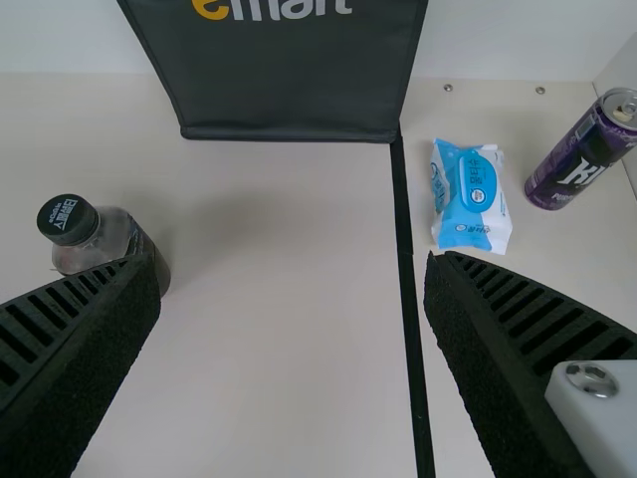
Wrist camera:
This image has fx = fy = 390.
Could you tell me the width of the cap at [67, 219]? 38 mm.
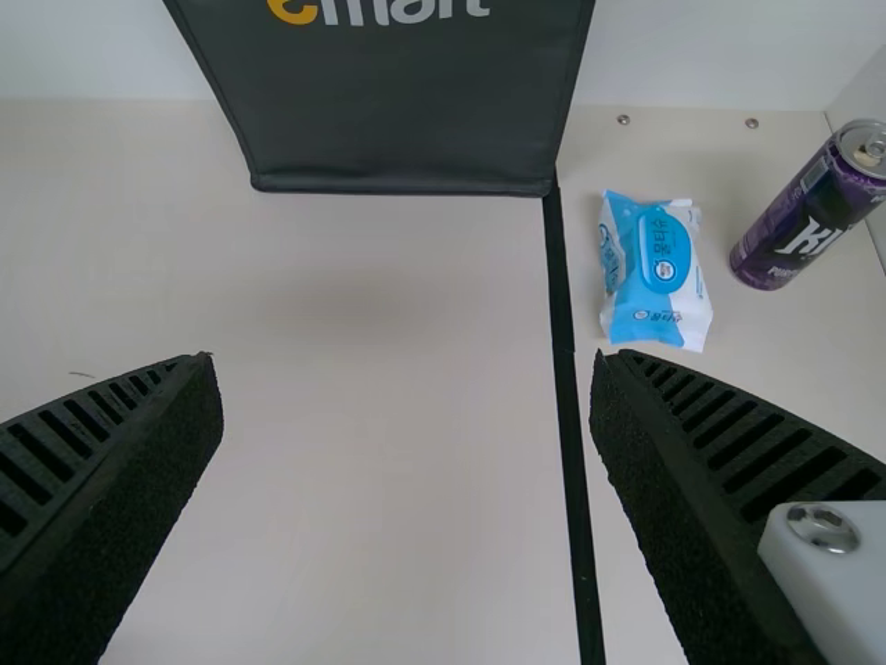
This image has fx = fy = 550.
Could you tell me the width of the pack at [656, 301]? 79 mm.
